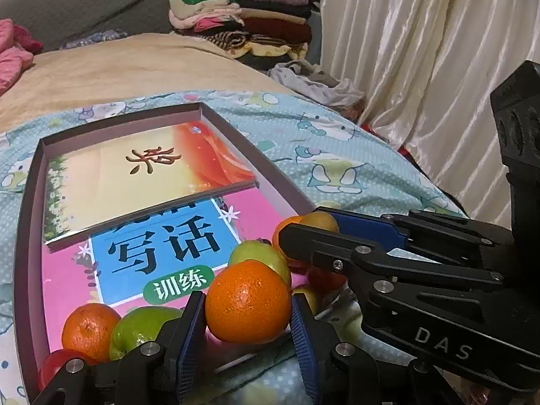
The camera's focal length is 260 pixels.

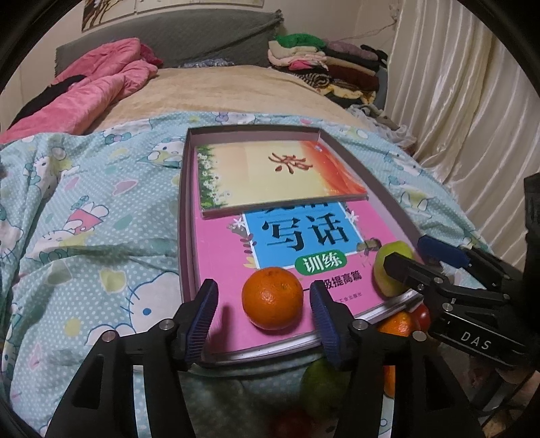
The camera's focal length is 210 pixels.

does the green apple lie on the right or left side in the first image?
Left.

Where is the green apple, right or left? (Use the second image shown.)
Right.

